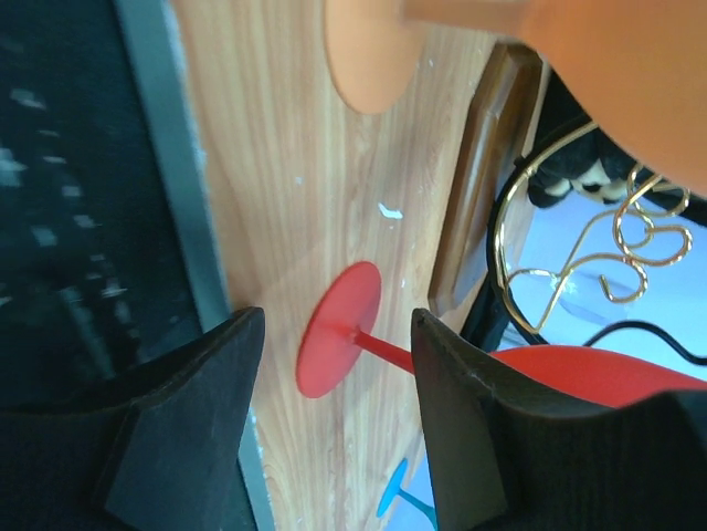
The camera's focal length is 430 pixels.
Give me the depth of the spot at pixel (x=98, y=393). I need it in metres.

The depth is 0.077 metres.

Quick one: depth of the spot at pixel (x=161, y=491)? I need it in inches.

It's 3.0 inches away.

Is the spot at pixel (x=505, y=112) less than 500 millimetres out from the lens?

Yes

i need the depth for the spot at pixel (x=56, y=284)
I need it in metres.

0.088 metres or so.

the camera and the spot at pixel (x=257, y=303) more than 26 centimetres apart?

No

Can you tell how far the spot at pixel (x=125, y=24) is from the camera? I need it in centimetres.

Looks like 8.3 centimetres.

